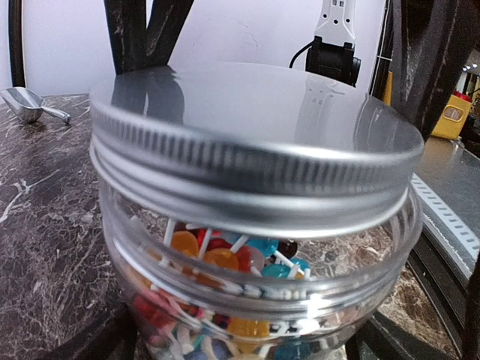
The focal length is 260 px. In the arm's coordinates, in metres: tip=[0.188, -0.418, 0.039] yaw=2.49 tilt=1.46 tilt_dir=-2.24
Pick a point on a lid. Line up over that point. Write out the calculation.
Lid: pixel (262, 150)
Going straight down, the gripper lands at: (232, 347)
Gap right in the image ≈ -0.008 m (measured in the arm's xy plane; from this camera angle, the point appears right of the landing spot)
Gap up in the image ≈ -0.025 m (measured in the arm's xy plane; from this camera angle, the point appears above the landing spot)
Image right, in the arm's axes = (cos(yaw), sin(yaw)) = (cos(2.49), sin(2.49)) = (-0.795, 0.606)
Image up, in the arm's axes = (-sin(yaw), cos(yaw)) = (-0.606, -0.795)
Move = gap right × image right + gap up × image up = -0.008 × (-0.795, 0.606) + (-0.025) × (-0.606, -0.795) = (0.022, 0.015) m
Goal = tip + move = (0.188, -0.418) + (0.022, 0.015) = (0.210, -0.403) m
Distance to move = √(0.022² + 0.015²) = 0.027 m
Lined up already (within 0.02 m)? 0.027 ≥ 0.02, so no
